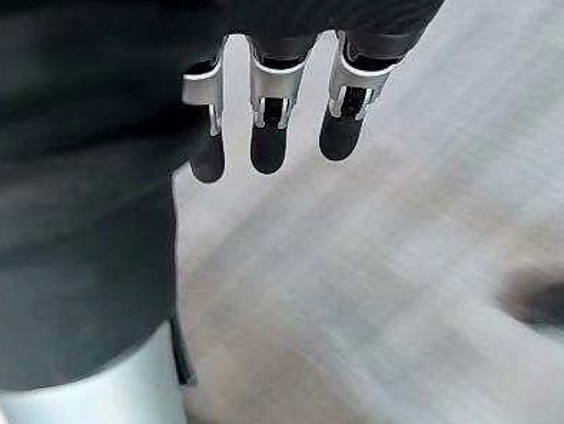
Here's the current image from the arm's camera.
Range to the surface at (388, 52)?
That's 4.7 inches.

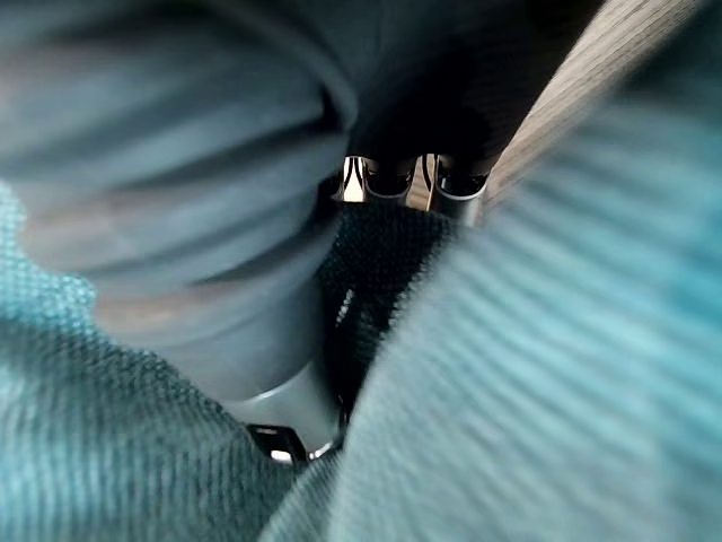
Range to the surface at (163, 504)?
That's 3.0 inches.

